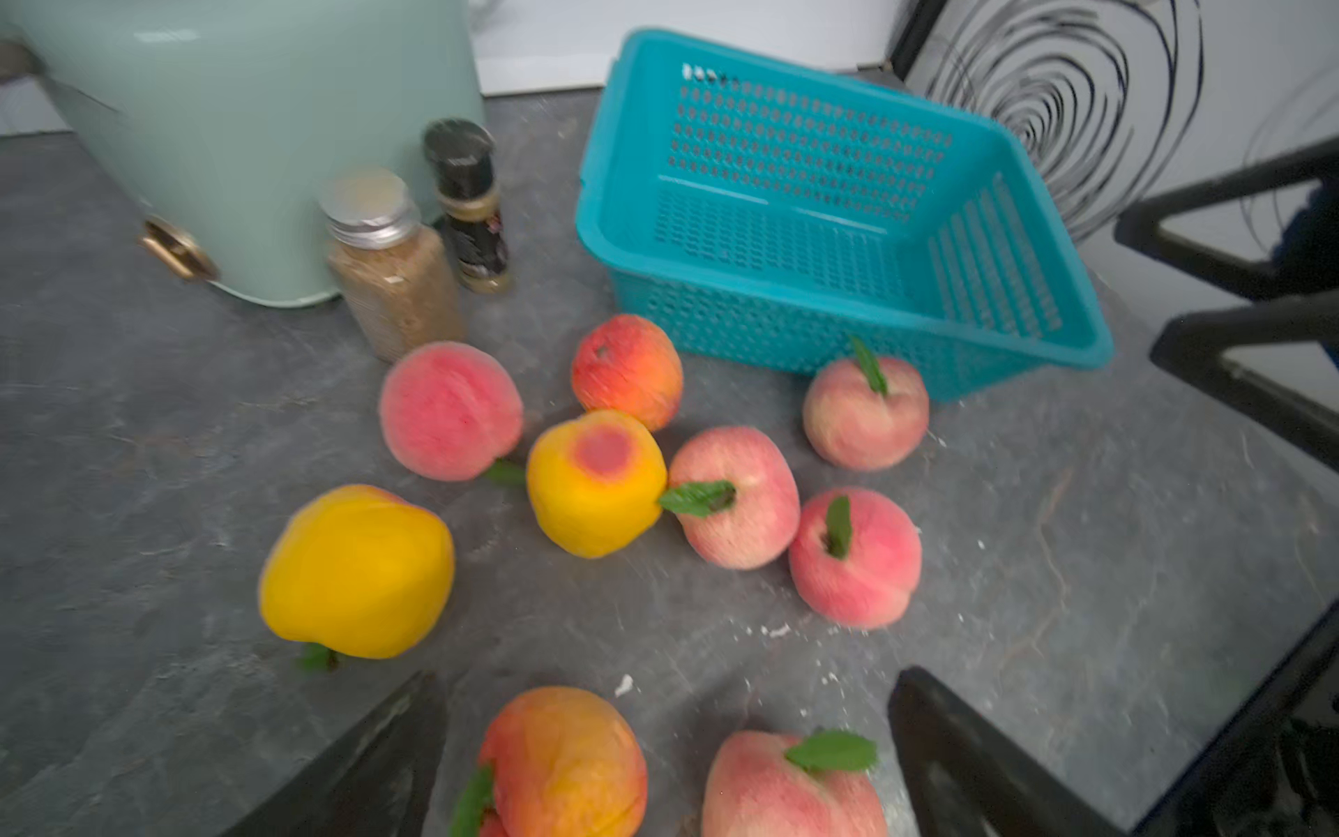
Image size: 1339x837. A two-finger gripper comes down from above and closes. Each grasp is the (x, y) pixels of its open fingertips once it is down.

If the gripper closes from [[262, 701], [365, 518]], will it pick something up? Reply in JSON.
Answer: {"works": false, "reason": "finger_hits_object"}

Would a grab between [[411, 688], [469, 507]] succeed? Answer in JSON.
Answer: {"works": false, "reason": "slips"}

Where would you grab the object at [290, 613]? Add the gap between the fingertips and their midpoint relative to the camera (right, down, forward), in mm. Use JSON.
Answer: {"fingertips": [[323, 670], [405, 490]], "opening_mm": 81, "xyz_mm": [-144, 68, 227]}

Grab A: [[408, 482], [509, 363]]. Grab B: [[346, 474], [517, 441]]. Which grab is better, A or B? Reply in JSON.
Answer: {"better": "A", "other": "slips"}

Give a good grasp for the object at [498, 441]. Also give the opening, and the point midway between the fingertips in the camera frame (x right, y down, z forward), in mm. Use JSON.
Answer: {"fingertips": [[386, 466], [513, 366]], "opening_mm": 85, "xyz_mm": [-119, -6, 264]}

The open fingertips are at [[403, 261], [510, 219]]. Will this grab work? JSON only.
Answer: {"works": false, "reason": "misses"}

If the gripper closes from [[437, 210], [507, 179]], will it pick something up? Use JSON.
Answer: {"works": true}

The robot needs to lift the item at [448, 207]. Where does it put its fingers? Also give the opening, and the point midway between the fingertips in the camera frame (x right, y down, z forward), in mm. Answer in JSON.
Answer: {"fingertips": [[416, 190], [515, 185]], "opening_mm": 61, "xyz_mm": [-129, -143, 304]}

